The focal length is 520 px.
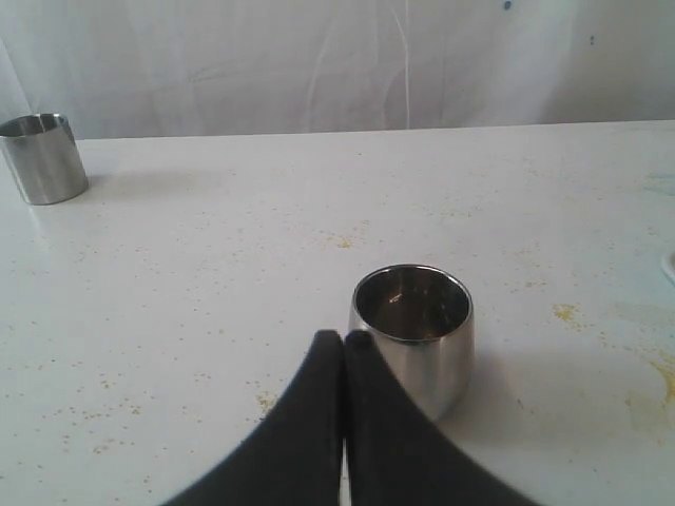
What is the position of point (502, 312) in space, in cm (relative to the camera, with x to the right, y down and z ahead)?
(12.3, 6.1, 38.5)

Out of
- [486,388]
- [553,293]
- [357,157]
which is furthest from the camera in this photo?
[357,157]

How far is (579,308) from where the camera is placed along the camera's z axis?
0.388 meters

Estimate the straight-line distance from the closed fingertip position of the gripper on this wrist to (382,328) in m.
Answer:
0.210

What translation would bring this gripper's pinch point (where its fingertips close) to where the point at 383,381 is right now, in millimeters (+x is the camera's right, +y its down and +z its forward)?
(7, -5, -28)

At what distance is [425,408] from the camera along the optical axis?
0.293 m

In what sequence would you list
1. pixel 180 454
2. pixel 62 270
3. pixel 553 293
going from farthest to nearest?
1. pixel 62 270
2. pixel 553 293
3. pixel 180 454

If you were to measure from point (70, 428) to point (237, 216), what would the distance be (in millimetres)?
257

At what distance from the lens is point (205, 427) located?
0.310 metres

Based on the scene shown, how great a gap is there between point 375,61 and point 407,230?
34.8cm

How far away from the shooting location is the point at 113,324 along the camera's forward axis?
39.2 centimetres

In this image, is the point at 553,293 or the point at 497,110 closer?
the point at 553,293

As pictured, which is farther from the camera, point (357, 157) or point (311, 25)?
point (311, 25)

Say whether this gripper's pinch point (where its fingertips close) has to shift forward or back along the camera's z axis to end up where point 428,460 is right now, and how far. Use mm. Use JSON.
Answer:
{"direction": "back", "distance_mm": 51}

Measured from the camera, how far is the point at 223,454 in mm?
294

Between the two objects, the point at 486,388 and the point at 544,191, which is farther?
the point at 544,191

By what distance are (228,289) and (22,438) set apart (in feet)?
0.546

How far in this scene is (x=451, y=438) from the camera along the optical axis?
29.7 cm

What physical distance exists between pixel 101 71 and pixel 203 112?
15.0 cm

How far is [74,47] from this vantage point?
74.1 centimetres

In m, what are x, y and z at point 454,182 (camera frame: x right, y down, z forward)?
(0.130, -0.052, 0.574)

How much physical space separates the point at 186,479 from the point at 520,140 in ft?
1.841

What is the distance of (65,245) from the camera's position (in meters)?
0.491

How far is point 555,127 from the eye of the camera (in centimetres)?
70.5

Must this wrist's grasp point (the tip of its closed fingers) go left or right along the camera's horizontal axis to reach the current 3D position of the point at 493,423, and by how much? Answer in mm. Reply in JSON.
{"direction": "right", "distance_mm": 89}

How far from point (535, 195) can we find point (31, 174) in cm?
52.2

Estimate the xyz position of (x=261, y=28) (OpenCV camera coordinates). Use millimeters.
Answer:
(-104, -278, 720)
